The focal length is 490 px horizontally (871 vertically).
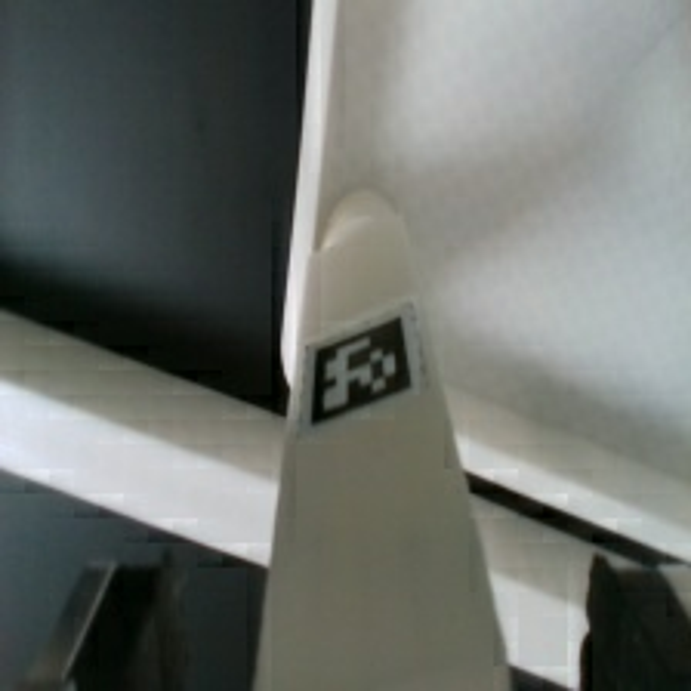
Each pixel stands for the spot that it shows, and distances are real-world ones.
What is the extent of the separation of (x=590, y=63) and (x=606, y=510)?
0.291 feet

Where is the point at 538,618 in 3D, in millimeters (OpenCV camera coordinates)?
(69, 58, 181)

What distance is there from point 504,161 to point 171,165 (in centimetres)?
12.1

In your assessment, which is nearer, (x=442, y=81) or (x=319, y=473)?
(x=319, y=473)

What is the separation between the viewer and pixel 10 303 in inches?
7.46

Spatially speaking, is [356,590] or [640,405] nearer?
[356,590]

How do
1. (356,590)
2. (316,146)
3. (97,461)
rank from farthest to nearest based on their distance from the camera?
(97,461) → (316,146) → (356,590)

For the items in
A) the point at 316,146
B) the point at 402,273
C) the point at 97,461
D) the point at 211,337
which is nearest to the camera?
the point at 402,273

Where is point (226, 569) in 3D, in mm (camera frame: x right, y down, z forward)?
(-54, 56, 212)

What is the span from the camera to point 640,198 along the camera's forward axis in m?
0.177

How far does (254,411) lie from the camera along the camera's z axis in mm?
192

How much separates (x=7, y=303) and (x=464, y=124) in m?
0.178

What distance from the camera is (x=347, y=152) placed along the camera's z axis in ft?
0.575

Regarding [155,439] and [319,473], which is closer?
[319,473]

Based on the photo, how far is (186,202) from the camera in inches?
7.12

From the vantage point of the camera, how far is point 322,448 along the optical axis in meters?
0.089

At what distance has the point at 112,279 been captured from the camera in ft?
0.614

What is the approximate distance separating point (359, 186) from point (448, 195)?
33 mm

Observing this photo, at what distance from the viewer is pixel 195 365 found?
194 mm

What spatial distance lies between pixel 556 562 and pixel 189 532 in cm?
13.9

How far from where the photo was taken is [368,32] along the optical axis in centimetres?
16.7

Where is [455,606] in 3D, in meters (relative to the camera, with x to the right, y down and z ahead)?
(0.014, 0.019, 0.063)

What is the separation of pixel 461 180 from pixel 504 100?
0.068ft
